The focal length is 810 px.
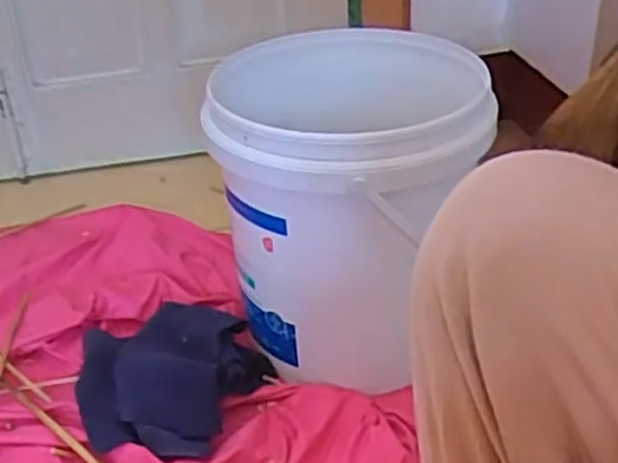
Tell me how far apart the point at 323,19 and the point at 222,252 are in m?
0.47

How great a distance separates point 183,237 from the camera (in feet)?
3.57

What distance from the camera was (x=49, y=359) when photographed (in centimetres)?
93.0

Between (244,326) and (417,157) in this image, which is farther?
(244,326)

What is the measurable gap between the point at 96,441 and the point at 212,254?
1.039ft

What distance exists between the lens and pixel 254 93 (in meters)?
0.90

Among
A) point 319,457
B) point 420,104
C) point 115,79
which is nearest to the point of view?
point 319,457

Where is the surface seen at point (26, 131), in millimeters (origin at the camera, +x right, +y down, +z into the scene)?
(-451, -160, 1269)

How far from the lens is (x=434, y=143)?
28.29 inches

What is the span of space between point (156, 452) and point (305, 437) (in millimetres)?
149

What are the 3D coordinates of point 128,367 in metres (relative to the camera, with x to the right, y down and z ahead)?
(-0.201, 0.152, 0.887)

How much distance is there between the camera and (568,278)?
31.7 cm

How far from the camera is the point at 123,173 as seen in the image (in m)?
1.30

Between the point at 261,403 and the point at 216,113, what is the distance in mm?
312

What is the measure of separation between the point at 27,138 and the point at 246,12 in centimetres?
40.3

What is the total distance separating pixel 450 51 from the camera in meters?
0.88

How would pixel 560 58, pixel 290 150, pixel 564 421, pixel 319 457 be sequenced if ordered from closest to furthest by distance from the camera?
pixel 564 421 < pixel 290 150 < pixel 319 457 < pixel 560 58

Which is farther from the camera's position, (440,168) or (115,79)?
(115,79)

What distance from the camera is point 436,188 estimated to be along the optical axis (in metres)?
0.73

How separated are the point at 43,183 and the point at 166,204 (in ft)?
0.67

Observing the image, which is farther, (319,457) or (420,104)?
(420,104)

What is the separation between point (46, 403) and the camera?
0.87 meters

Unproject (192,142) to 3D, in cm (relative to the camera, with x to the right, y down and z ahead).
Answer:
(-18.6, -14.2, 127.3)
